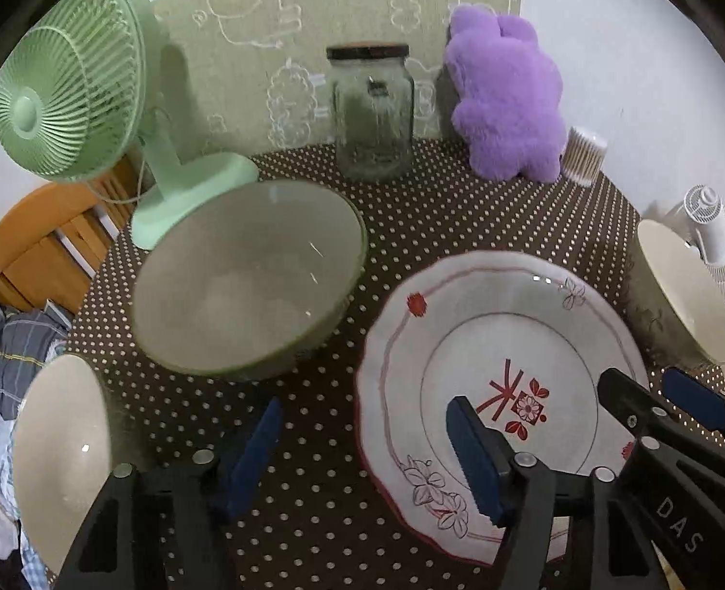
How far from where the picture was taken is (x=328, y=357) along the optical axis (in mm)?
172

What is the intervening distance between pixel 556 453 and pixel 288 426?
152 millimetres

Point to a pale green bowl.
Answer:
(678, 293)

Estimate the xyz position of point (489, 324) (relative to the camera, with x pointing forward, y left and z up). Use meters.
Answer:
(0.169, -0.078, -0.017)

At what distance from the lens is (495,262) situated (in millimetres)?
171

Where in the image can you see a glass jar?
[371, 112]

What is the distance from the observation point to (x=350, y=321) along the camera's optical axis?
0.189m

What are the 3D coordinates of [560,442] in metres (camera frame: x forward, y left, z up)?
(0.123, -0.110, -0.079)

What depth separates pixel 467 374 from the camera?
0.504 feet

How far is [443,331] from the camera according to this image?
0.164 meters

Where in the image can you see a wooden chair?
(36,243)

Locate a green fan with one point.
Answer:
(71, 90)

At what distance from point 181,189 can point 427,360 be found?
311mm

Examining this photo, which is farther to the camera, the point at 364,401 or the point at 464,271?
the point at 464,271

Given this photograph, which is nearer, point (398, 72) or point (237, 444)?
point (237, 444)

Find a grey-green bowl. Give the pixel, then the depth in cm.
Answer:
(249,278), 17.2 cm

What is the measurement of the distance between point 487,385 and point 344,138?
233 millimetres

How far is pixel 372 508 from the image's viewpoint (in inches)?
4.68

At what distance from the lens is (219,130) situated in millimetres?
325

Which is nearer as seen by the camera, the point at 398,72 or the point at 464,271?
the point at 464,271

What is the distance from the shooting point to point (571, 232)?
0.770ft

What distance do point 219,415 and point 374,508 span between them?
103 millimetres
